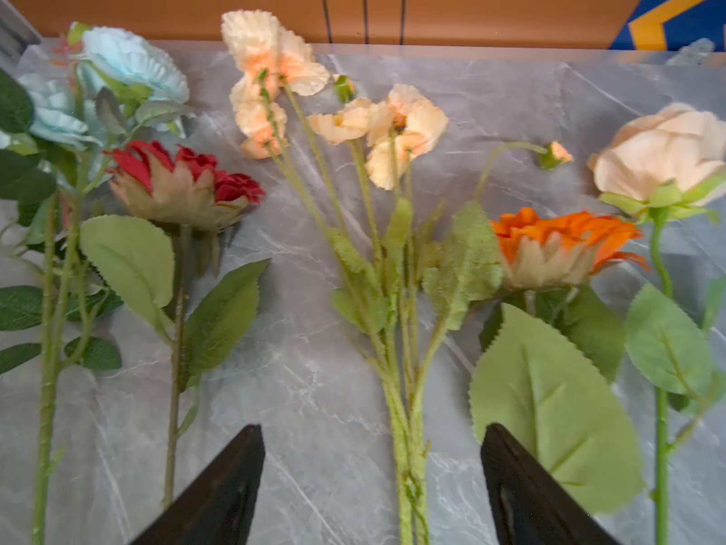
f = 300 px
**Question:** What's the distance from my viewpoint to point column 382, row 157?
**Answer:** 226 millimeters

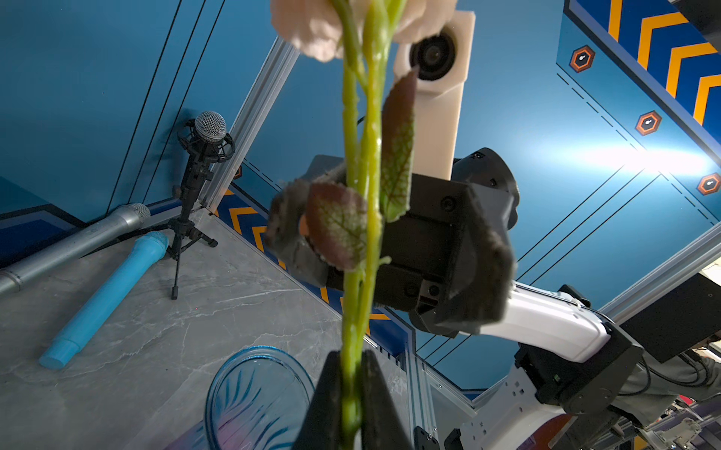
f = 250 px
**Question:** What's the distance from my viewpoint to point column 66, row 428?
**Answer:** 277 millimeters

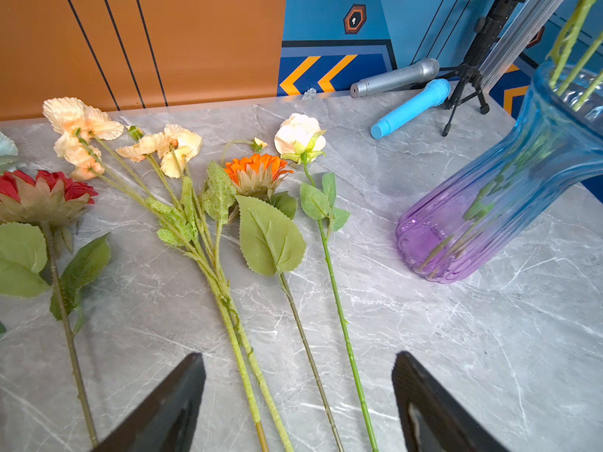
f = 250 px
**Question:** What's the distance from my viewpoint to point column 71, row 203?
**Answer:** 261 millimeters

